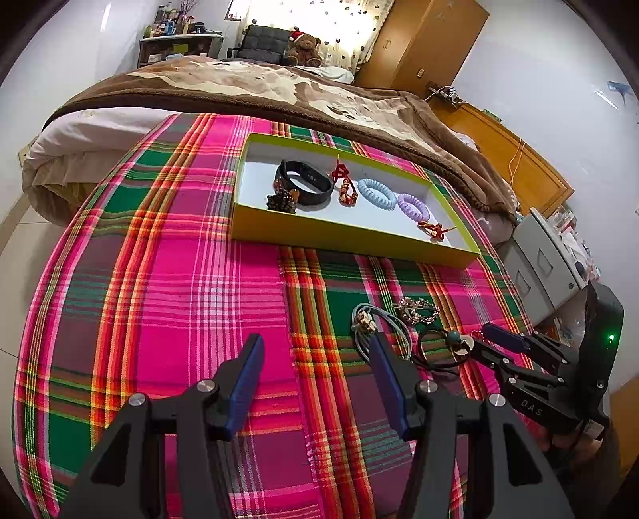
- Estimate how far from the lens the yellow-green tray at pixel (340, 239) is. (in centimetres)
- 19.7cm
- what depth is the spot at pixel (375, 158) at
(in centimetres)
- 38.9cm
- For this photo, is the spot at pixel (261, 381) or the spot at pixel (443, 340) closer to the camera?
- the spot at pixel (261, 381)
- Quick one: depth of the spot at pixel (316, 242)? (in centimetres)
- 19.8cm
